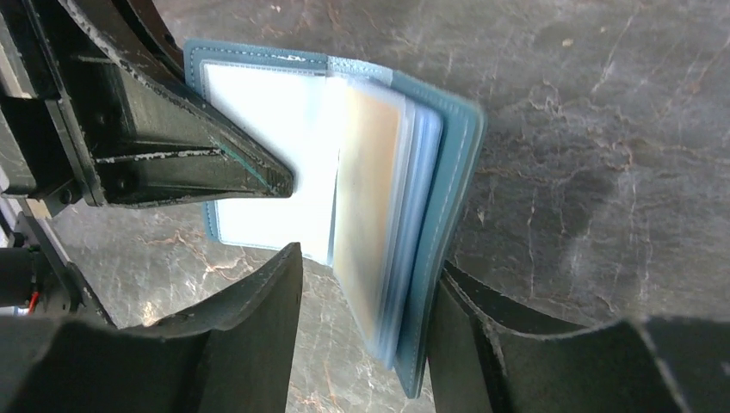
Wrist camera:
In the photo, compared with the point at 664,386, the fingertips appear higher.
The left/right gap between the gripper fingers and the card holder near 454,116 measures 0.025 meters to the right.
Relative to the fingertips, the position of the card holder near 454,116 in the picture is higher.
